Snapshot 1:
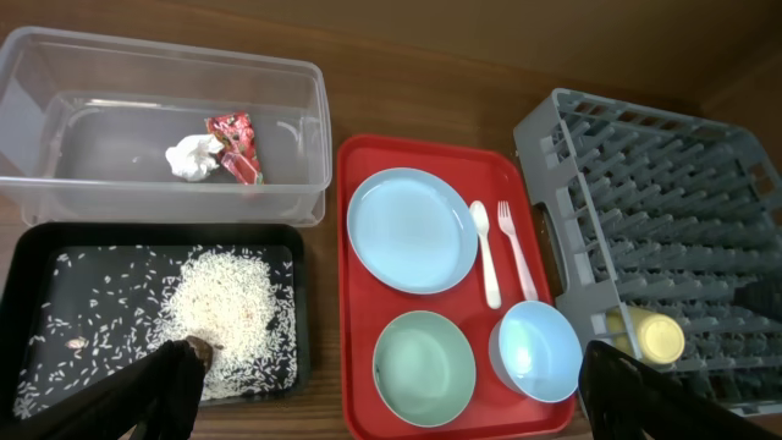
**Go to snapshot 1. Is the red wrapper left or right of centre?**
Left.

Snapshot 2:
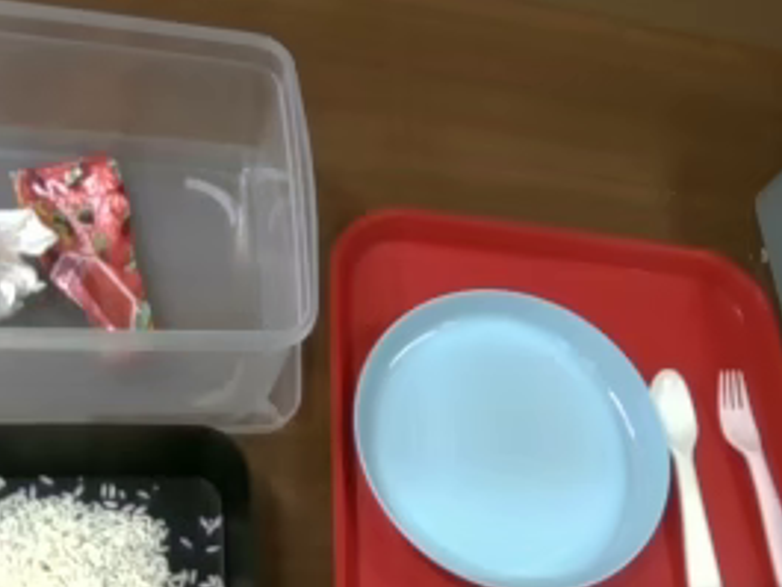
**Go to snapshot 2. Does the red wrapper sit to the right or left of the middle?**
Left.

